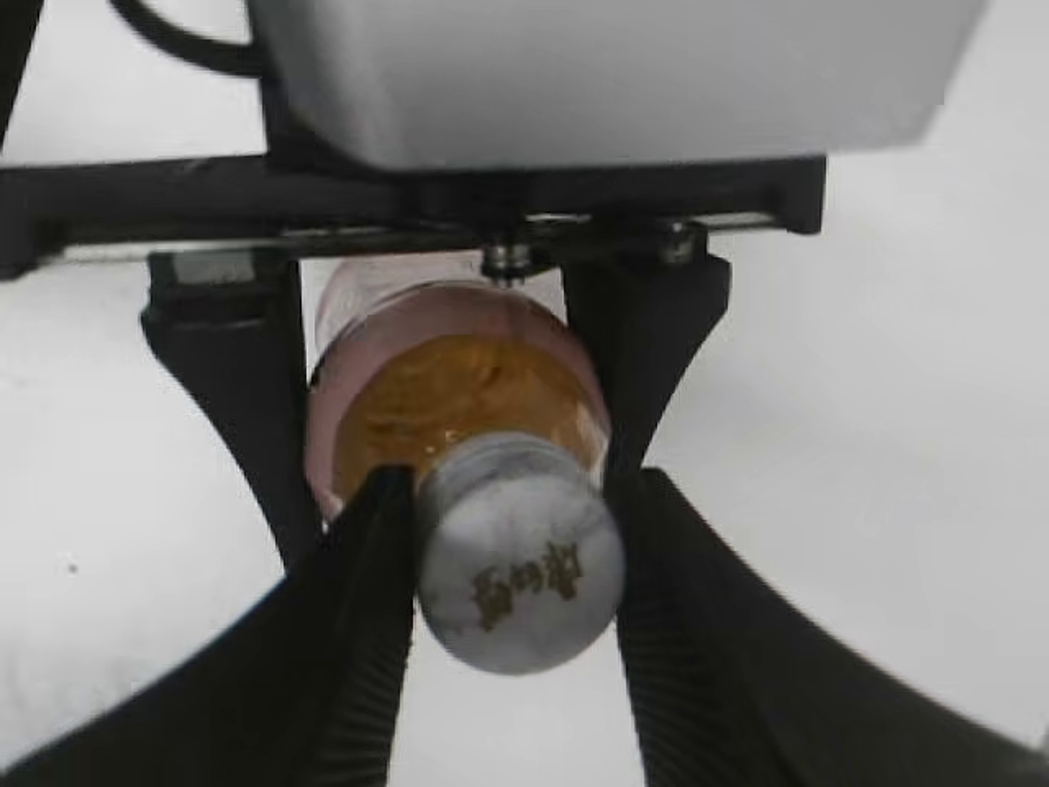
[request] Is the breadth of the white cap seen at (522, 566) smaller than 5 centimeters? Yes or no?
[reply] yes
